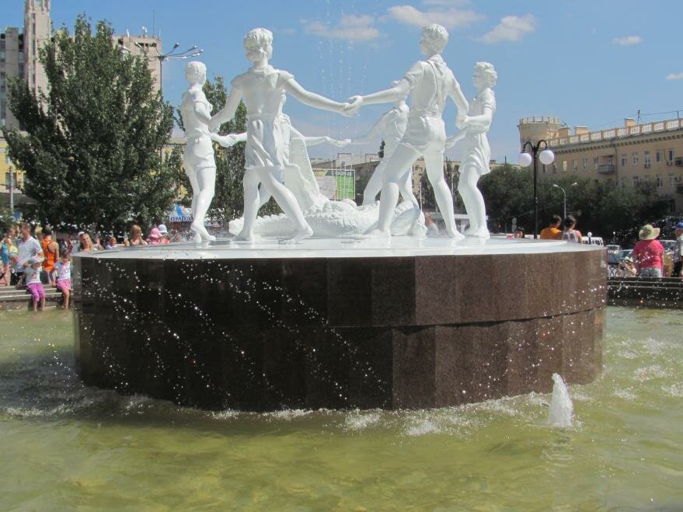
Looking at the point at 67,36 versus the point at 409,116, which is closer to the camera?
the point at 409,116

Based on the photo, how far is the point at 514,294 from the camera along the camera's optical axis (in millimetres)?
6965

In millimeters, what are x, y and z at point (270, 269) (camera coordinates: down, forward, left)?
(122, 6530, 624)

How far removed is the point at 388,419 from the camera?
6.42 meters

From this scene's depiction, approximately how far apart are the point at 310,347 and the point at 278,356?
30cm

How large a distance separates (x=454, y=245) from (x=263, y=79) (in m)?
2.78

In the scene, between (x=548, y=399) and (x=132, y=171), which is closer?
(x=548, y=399)

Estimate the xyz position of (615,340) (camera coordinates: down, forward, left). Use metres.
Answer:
(1.25, 11.19, -4.03)

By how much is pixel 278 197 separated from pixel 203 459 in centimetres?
363

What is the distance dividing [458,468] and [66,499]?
104 inches

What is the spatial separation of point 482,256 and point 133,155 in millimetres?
22849

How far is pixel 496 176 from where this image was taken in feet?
245

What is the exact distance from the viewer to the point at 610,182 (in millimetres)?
70739

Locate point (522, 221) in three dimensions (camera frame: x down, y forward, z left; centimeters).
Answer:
(-347, 7464, -1792)

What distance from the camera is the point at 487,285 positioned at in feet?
22.3

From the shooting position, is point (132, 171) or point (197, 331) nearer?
point (197, 331)

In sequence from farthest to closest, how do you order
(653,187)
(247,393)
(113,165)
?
(653,187)
(113,165)
(247,393)

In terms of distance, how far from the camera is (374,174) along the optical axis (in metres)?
11.4

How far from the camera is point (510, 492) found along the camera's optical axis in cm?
491

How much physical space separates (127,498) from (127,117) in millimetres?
24805

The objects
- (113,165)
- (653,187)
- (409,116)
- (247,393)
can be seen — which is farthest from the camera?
(653,187)

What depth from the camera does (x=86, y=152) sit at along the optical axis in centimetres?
2682

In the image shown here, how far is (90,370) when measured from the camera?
7770 mm
